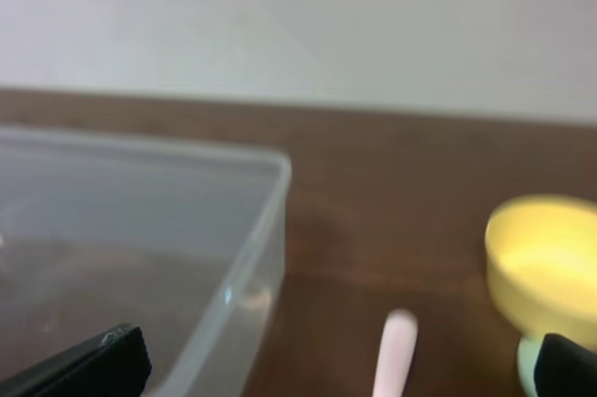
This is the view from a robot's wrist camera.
The sideways correction needed to align the end effector with the container at (106, 230) is 0.19 meters to the left.
The sideways correction needed to align the end effector with the yellow bowl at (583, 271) is 0.20 meters to the right.
Ignoring sideways offset, the yellow bowl is ahead of the fingertips along the gripper's axis by 0.20 meters.
